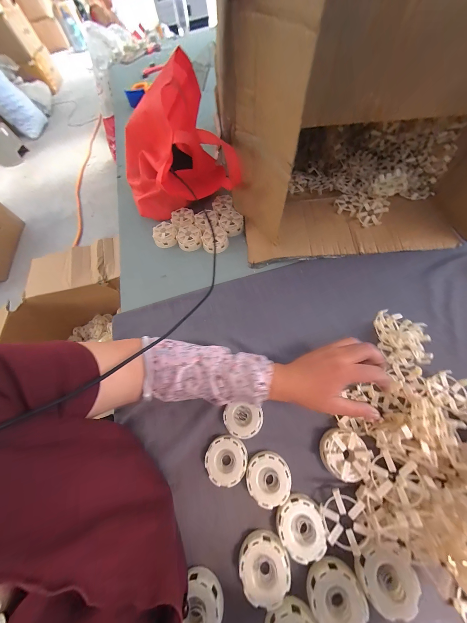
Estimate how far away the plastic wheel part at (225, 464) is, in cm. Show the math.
Edge pixels: (226, 435), (226, 488)
Real span ≈ 8.4 cm
Span in the image = 488 − 435 = 53 px
Focal length ≈ 210 px
Distance from the camera = focal length × real span / span in the image = 210 × 8.4 / 53 = 33.3 cm
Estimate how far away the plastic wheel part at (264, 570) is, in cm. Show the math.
Edge pixels: (260, 529), (268, 610)
Real span ≈ 10.9 cm
Span in the image = √((268 − 260)² + (610 − 529)²) = 81 px
Distance from the camera = focal length × real span / span in the image = 210 × 10.9 / 81 = 28.3 cm
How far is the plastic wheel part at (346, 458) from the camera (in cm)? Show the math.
Edge pixels: (324, 433), (365, 476)
Real span ≈ 8.9 cm
Span in the image = √((365 − 324)² + (476 − 433)²) = 59 px
Distance from the camera = focal length × real span / span in the image = 210 × 8.9 / 59 = 31.7 cm
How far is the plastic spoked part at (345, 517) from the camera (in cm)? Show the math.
Edge pixels: (338, 488), (353, 554)
Real span ≈ 9.1 cm
Span in the image = √((353 − 338)² + (554 − 488)²) = 68 px
Distance from the camera = focal length × real span / span in the image = 210 × 9.1 / 68 = 28.1 cm
